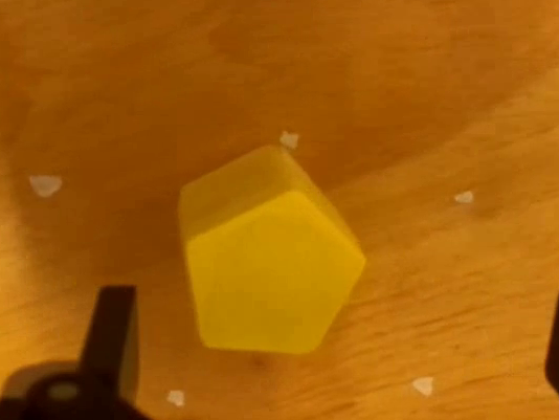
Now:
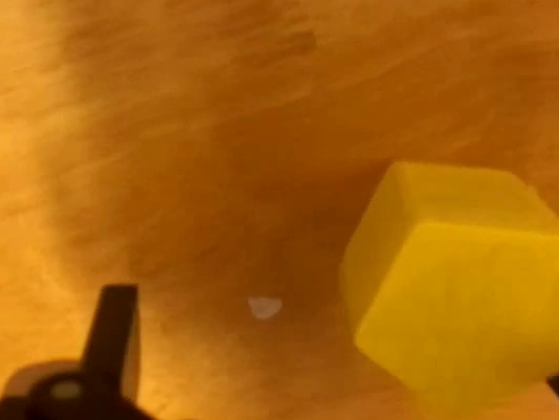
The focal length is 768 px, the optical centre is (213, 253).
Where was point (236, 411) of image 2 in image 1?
[25, 289]
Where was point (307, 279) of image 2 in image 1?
[84, 157]
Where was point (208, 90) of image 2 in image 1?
out of view
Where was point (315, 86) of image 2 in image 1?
out of view
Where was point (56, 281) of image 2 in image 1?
out of view
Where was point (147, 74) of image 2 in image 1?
out of view
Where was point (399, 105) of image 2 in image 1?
out of view
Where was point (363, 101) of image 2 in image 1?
out of view
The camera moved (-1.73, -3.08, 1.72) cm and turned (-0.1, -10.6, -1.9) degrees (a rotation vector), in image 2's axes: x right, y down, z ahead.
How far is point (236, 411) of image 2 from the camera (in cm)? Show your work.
Same point in image 1: (25, 289)
Lens distortion: small
With the camera's turn undone = (25, 289) rotated by (0.1, 10.6, 1.9) degrees = (170, 283)
Shift in y = 283 - 411 = -128 px
Pixels from centre = 283 - 253 = 30 px
Depth = (focal length × move down - pixels from centre × move ahead) / shift = (768 × (-3.08) - 30 × 1.72) / (-128) = (-2365.44 - 51.6) / (-128) = -2417.04 / (-128) = 18.9 cm
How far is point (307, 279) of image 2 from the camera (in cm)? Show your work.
Same point in image 1: (84, 157)
Lens distortion: small
With the camera's turn undone = (84, 157) rotated by (0.1, 10.6, 1.9) degrees = (230, 155)
Shift in y = 155 - 279 = -124 px
Pixels from centre = 155 - 253 = -98 px
Depth = (focal length × move down - pixels from centre × move ahead) / shift = (768 × (-3.08) - (-98) × 1.72) / (-124) = (-2365.44 - (-168.56)) / (-124) = -2196.88 / (-124) = 17.7 cm
